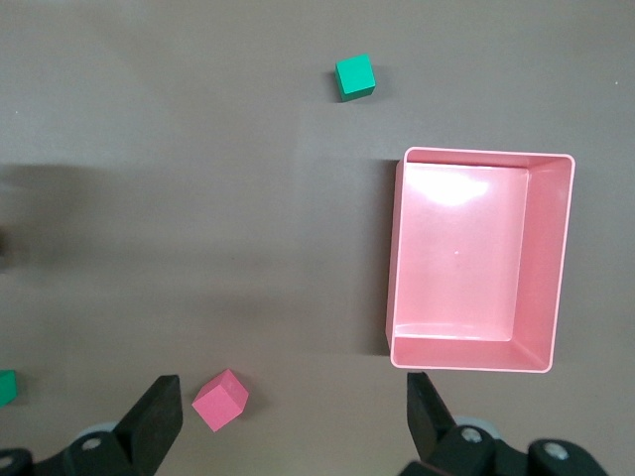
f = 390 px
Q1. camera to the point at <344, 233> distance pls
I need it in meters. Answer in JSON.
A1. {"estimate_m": 0.643}

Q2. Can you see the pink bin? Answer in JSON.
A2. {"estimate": true}

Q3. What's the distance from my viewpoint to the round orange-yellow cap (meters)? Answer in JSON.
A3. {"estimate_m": null}

